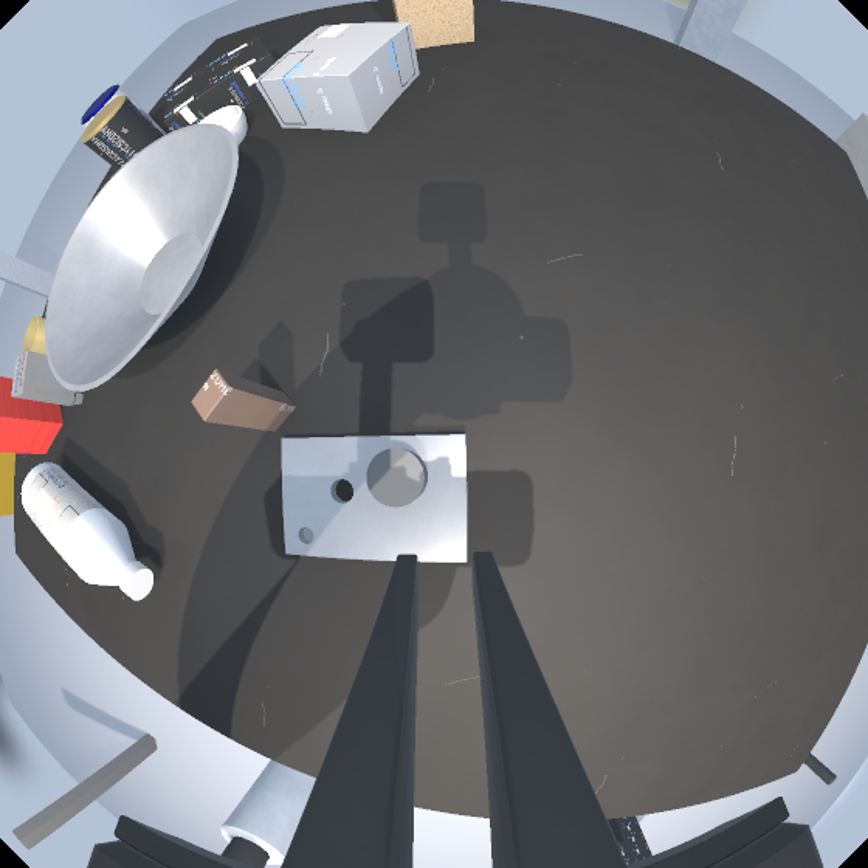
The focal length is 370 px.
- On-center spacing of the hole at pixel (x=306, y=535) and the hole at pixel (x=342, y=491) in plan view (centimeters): 4.0 cm
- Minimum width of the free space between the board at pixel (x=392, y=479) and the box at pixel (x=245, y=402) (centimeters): 1.0 cm
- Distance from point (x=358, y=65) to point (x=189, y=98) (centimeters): 24.1 cm
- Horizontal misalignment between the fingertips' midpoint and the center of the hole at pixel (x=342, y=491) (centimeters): 7.2 cm
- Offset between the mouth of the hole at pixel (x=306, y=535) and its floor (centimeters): 0.7 cm
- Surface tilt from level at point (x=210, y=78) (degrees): 1°
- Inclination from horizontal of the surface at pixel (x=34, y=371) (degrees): 90°
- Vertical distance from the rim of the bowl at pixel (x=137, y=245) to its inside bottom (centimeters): 7.1 cm
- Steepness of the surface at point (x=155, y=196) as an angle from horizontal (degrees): 42°
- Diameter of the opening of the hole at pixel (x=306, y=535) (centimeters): 1.1 cm
